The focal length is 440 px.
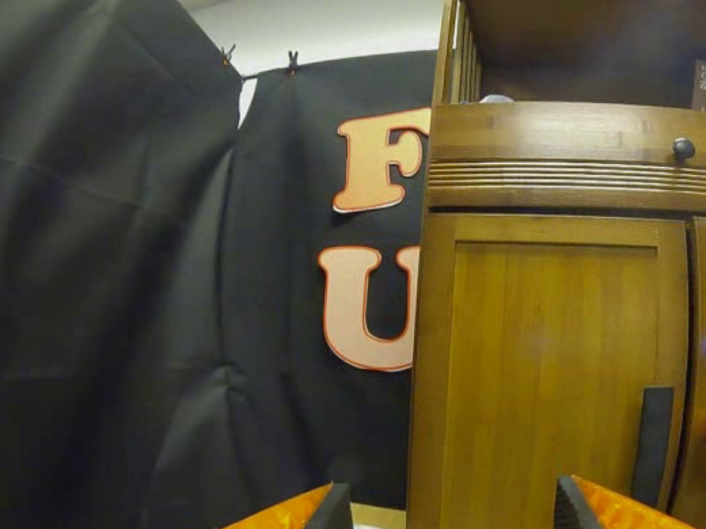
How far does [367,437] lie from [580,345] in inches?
28.35

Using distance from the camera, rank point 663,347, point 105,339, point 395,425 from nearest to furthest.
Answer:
point 663,347
point 105,339
point 395,425

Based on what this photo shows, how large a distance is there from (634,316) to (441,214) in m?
0.235

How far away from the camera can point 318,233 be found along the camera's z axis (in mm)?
1078

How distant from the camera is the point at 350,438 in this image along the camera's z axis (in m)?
0.974

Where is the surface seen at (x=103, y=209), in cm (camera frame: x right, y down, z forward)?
(-51.0, -13.0, 76.9)

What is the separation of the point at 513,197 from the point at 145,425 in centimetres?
87.3

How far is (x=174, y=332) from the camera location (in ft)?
3.043

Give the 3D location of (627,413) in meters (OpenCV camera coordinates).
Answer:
(0.259, 0.164, 0.334)

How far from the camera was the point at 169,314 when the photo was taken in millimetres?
926

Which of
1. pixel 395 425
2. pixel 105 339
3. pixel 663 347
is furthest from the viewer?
pixel 395 425

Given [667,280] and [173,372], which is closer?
[667,280]

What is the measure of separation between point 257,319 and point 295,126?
61.2cm

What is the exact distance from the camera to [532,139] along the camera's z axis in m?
0.441

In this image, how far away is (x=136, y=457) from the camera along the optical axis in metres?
0.769

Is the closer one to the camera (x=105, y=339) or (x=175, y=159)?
(x=105, y=339)

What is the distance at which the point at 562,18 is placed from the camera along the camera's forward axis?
2.215 feet

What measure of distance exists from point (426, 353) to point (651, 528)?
1.141 ft

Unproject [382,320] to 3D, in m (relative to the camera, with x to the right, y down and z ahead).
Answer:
(0.063, 0.142, 0.960)

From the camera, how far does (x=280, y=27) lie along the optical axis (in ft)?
5.302

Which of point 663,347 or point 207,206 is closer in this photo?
point 663,347

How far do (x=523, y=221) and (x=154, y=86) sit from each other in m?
0.909

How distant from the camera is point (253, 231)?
3.647ft
